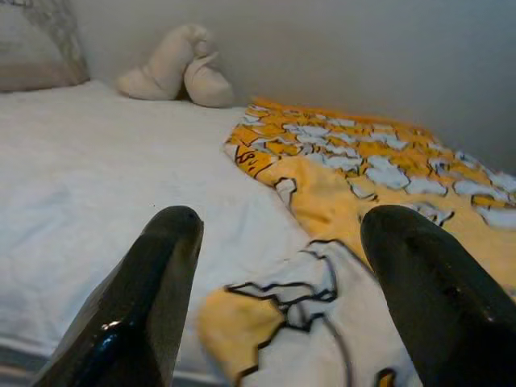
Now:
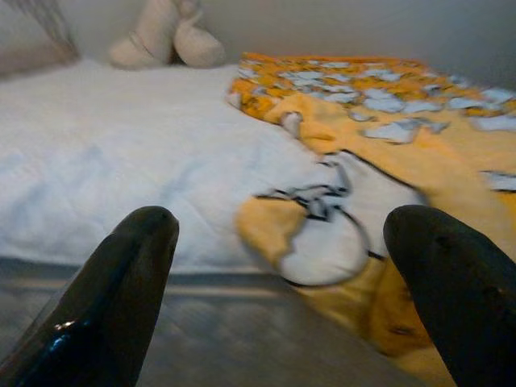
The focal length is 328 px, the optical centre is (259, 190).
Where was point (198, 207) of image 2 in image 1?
hidden
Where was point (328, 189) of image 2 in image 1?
[310, 291]
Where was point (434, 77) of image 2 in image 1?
[441, 151]
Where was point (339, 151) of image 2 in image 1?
[331, 241]
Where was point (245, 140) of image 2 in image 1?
[232, 203]
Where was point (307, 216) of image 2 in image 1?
[283, 323]
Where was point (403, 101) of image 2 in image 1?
[408, 175]
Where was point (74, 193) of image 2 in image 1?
[18, 250]
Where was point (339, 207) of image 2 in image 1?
[322, 316]
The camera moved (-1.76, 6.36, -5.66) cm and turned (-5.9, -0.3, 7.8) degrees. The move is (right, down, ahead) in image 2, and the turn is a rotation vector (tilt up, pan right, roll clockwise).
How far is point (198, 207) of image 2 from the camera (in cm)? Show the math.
Same point in image 1: hidden, so can't triangulate
Estimated depth ≈ 44.0 cm
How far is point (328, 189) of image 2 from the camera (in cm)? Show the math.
Same point in image 1: (310, 291)
Lens distortion: small
With the camera's turn undone = (310, 291) rotated by (5.9, 0.3, -7.8) degrees = (321, 248)
Parallax in y = 248 - 189 = 59 px
Pixels from centre = 248 - 190 = 58 px
Depth = (focal length × move down - pixels from centre × move ahead) / parallax = (328 × 6.36 - 58 × (-5.66)) / 59 = (2086.08 - (-328.28)) / 59 = 2414.36 / 59 = 40.9 cm
